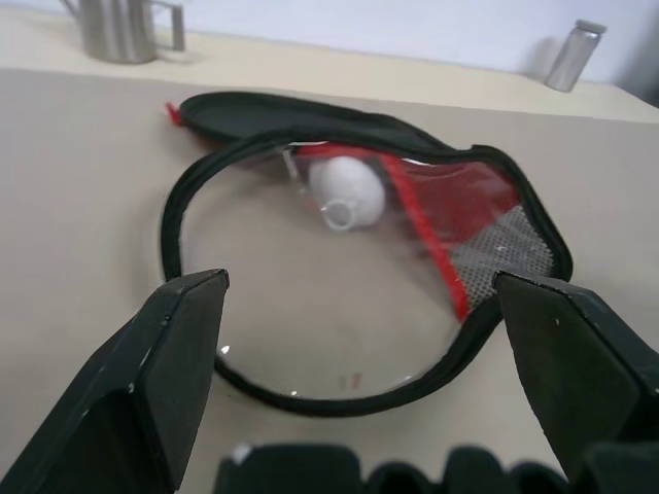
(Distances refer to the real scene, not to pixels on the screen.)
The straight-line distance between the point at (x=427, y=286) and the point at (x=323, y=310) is 7.1 centimetres.
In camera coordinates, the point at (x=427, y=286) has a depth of 24.9 centimetres.
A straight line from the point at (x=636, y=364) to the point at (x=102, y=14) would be 55.5 centimetres long.
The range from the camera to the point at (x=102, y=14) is 43.9 centimetres.
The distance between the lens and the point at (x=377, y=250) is 26.6 centimetres.
